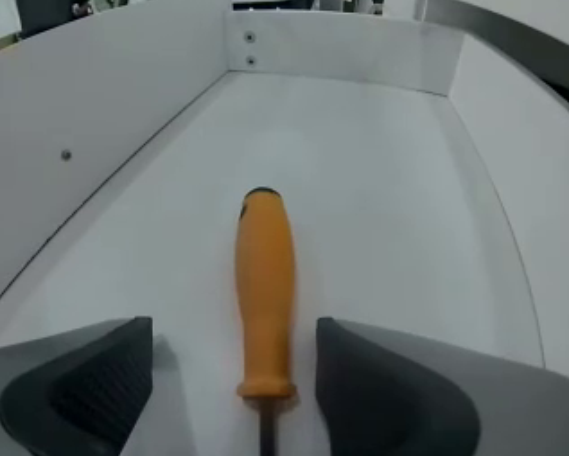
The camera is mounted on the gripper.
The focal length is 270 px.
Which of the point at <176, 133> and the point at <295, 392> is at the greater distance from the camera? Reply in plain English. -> For the point at <176, 133> versus the point at <295, 392>, the deeper object is the point at <176, 133>.
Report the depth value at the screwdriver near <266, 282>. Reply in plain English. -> Seen from the camera, the screwdriver near <266, 282> lies at a depth of 0.110m.
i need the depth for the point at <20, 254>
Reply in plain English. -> In camera coordinates, the point at <20, 254> has a depth of 0.115m.
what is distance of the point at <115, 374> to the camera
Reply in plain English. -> The depth at the point at <115, 374> is 0.068m.
